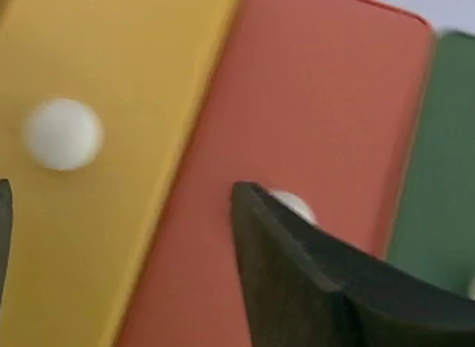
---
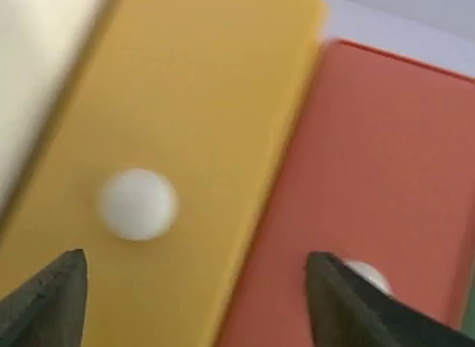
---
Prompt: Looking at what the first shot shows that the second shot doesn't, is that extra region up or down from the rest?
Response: Down

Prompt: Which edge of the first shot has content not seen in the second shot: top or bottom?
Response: Bottom

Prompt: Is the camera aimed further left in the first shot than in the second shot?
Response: No

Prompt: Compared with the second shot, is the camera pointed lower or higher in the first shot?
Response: Lower

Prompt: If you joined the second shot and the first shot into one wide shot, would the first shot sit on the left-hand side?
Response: No

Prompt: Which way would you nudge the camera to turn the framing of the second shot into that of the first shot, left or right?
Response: Right

